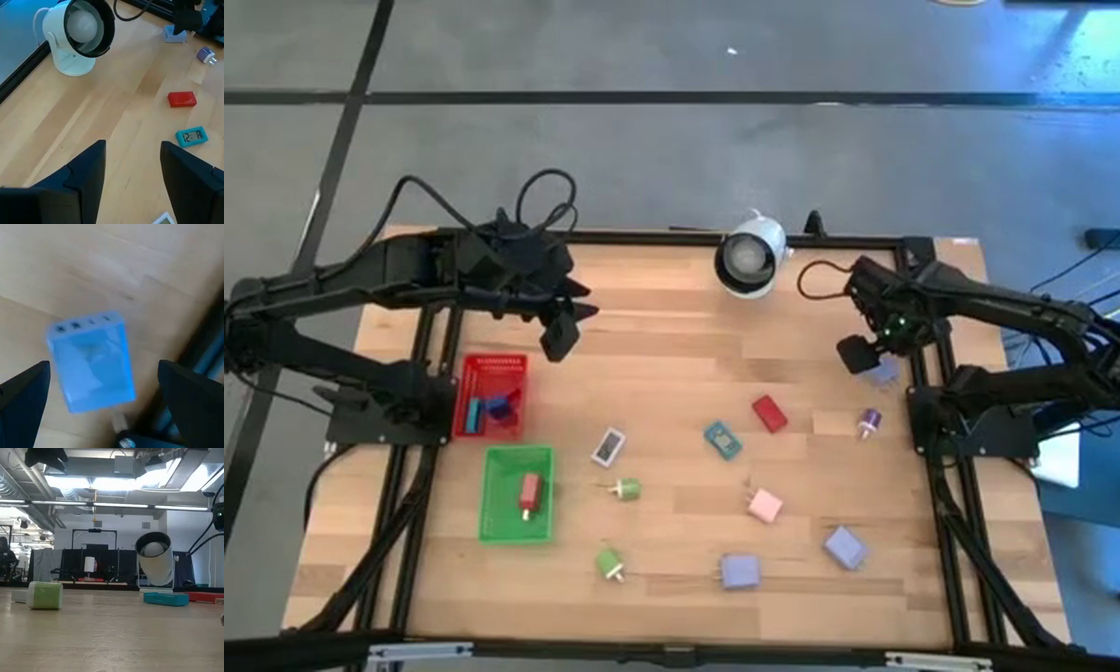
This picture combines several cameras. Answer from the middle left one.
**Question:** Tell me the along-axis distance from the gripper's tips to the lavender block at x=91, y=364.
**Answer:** 12 millimetres

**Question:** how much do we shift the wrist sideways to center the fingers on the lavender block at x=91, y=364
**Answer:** left: 8 millimetres

